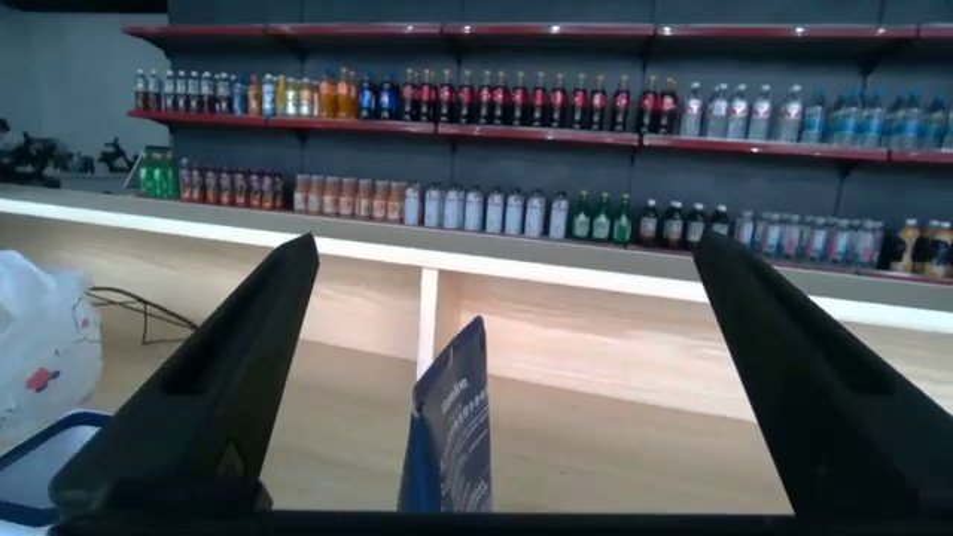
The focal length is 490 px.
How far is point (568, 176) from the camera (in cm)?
220.4
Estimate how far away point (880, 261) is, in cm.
174.7
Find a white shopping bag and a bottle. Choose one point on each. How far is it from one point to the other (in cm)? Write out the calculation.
White shopping bag: at (51, 343), depth ≈ 50.7 cm
Bottle: at (739, 110), depth ≈ 172.2 cm
Gap across the image ≈ 152.1 cm
Depth gap = 172.2 - 50.7 = 121.5 cm
Total distance = √(gap across the image² + depth gap²) = √(152.1² + 121.5²) = 194.7 cm
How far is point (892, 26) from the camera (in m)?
1.717
